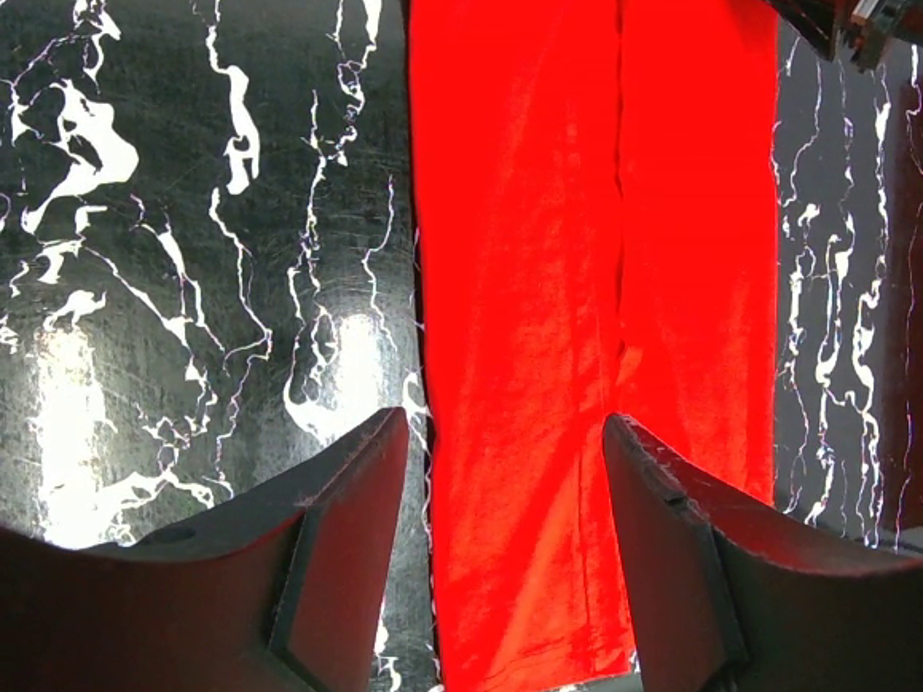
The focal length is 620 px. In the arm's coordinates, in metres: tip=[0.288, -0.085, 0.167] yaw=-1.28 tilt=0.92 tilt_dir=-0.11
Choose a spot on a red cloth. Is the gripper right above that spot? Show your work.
Red cloth: pixel (593, 93)
Where the gripper would land: (355, 372)
Error right in the picture ≈ 0.122 m
Error up in the picture ≈ 0.145 m
Picture right, in the arm's axes = (cos(yaw), sin(yaw)) = (cos(-1.28), sin(-1.28)) = (0.287, -0.958)
Picture up, in the arm's axes = (-sin(yaw), cos(yaw)) = (0.958, 0.287)
Move = error right × picture right + error up × picture up = 0.122 × (0.287, -0.958) + 0.145 × (0.958, 0.287) = (0.174, -0.075) m
Goal = tip + move = (0.288, -0.085) + (0.174, -0.075) = (0.462, -0.160) m
Length of the move = √(0.174² + (-0.075)²) = 0.189 m
Lined up (within 0.02 m)? 0.189 ≥ 0.02, so no
